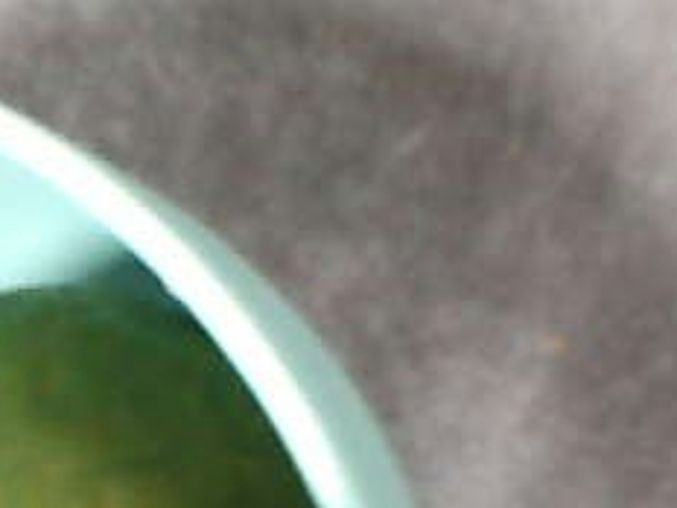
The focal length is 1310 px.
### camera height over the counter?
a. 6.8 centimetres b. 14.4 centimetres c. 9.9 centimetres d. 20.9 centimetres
b

